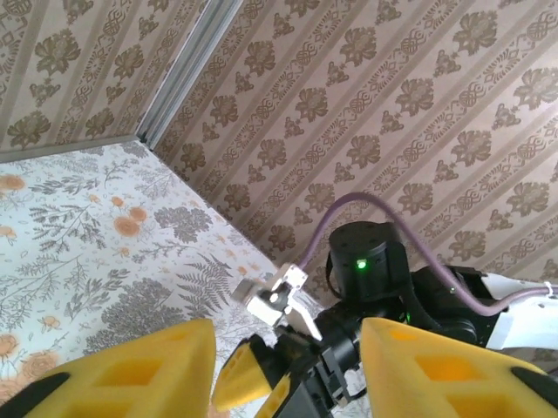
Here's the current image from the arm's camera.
viewer distance to the point at (193,14) = 64 cm
sensor-to-point at (71,249) distance = 45 cm
the point at (386,390) distance from viewpoint = 7 cm
